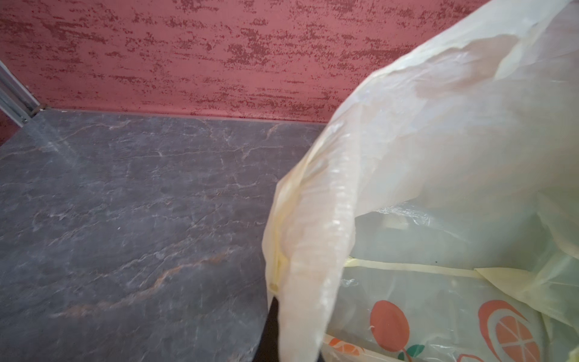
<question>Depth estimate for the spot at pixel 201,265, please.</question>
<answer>Roughly 24.3 centimetres.</answer>
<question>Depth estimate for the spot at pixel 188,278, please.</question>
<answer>Roughly 23.4 centimetres.</answer>
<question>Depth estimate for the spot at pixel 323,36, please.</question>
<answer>Roughly 32.1 centimetres.</answer>
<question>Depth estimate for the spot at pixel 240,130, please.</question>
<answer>Roughly 38.7 centimetres.</answer>
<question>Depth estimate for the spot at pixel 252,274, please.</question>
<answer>Roughly 24.2 centimetres.</answer>
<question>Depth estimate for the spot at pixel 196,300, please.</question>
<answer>Roughly 22.2 centimetres.</answer>
